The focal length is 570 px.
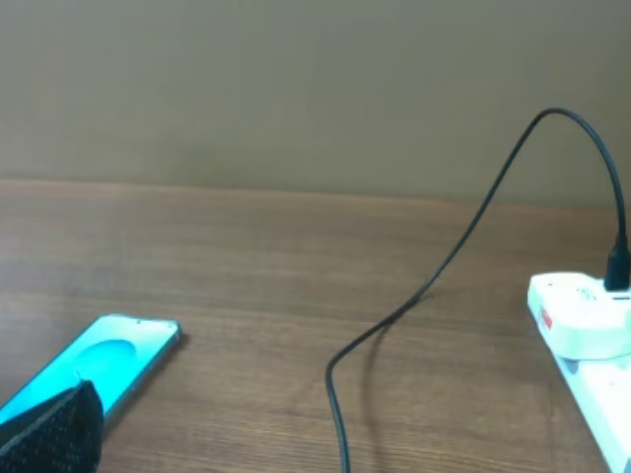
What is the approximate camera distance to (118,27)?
0.628m

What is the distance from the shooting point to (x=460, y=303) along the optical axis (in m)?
0.448

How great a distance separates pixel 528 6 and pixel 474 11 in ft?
0.173

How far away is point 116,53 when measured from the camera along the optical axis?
0.642 meters

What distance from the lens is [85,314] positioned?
46.5 cm

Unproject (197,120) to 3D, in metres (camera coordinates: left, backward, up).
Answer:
(0.132, -0.659, 0.133)

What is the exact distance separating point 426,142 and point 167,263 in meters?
0.296

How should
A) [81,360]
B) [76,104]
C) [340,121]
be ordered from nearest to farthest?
[81,360] < [340,121] < [76,104]

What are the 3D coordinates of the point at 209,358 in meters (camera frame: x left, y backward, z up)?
(0.072, -0.408, -0.084)

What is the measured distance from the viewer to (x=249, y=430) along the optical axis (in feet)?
1.136

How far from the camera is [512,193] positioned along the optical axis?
61.7 centimetres

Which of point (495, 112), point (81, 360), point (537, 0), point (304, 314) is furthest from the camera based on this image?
point (495, 112)

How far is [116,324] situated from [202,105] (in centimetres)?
30.2

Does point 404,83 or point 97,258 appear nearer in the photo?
point 97,258

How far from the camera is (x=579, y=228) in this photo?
550mm

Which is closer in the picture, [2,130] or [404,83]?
[404,83]

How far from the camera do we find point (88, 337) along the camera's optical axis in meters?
0.424

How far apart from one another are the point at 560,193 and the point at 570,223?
0.058 meters

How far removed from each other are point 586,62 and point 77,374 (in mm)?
520

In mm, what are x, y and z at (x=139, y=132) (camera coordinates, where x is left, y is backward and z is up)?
(203, -682, 122)

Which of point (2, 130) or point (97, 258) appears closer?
point (97, 258)

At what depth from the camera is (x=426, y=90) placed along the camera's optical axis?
58.6 cm

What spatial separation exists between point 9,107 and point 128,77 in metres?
0.162
